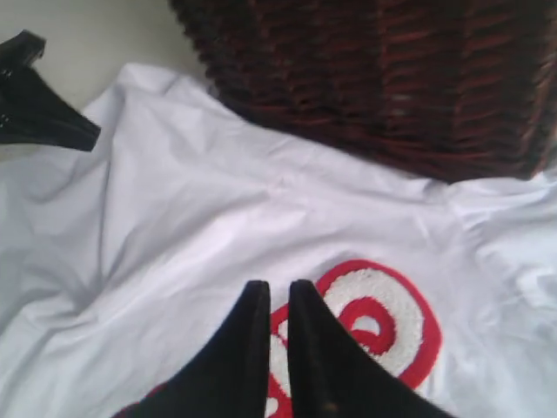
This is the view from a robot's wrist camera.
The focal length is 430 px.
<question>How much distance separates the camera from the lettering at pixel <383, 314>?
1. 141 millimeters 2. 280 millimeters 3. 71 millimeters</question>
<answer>2</answer>
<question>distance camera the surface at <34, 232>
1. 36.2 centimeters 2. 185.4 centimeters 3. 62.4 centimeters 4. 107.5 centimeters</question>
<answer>1</answer>
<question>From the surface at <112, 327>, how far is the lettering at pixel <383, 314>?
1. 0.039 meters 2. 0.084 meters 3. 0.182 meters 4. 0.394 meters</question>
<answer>3</answer>
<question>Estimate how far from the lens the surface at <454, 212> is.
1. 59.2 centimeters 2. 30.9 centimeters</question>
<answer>2</answer>
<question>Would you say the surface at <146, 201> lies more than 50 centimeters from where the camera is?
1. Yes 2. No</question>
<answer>2</answer>
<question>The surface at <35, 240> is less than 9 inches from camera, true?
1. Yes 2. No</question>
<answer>2</answer>
